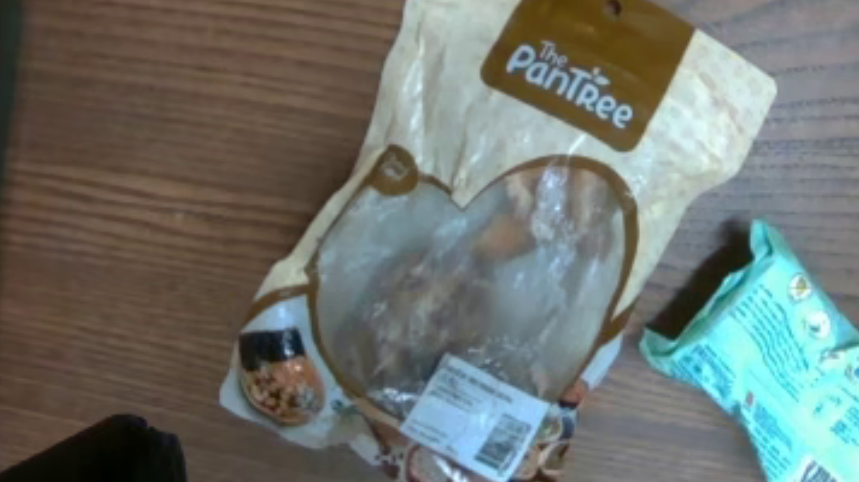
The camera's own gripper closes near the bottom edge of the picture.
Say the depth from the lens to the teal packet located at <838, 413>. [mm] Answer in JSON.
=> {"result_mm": 310}
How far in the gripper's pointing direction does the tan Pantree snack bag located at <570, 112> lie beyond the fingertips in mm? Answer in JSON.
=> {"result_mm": 217}
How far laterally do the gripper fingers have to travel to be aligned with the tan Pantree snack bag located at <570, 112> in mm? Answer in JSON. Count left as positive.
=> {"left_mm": -13}
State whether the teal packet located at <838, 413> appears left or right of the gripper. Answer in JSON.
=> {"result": "right"}
